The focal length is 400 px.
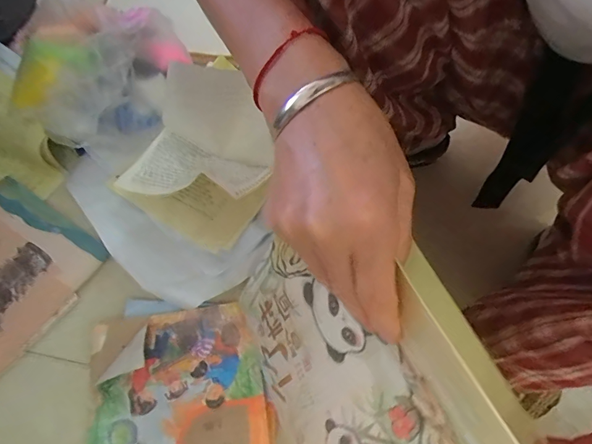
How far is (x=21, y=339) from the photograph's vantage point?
1.494 ft

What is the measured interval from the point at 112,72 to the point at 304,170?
1.233ft

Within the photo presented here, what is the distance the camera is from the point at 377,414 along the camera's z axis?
0.887 feet

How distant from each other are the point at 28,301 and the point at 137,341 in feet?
0.489

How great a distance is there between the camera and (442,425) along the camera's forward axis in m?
0.220

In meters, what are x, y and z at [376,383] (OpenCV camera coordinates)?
(0.055, 0.109, 0.269)

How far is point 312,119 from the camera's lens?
20.2 cm

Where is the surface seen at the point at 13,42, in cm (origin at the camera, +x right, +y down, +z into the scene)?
(-48.5, -30.7, 68.3)

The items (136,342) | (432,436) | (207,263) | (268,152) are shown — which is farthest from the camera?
(268,152)

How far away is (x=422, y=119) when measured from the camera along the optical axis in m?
0.368

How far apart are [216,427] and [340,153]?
0.350 meters

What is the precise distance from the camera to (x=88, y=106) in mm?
453

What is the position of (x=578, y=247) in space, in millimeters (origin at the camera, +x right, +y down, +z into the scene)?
(190, 17, 268)

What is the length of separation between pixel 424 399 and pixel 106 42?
0.497 m

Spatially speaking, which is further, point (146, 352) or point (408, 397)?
point (146, 352)

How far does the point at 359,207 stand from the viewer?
7.14 inches

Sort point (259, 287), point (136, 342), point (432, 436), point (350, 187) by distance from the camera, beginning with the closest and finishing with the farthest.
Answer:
1. point (350, 187)
2. point (432, 436)
3. point (259, 287)
4. point (136, 342)

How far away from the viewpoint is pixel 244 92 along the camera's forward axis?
0.495 metres

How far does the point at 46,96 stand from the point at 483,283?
0.599 m

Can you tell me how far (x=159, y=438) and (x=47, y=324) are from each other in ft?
0.609

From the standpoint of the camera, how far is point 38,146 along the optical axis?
0.499 metres

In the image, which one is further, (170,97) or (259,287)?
(170,97)
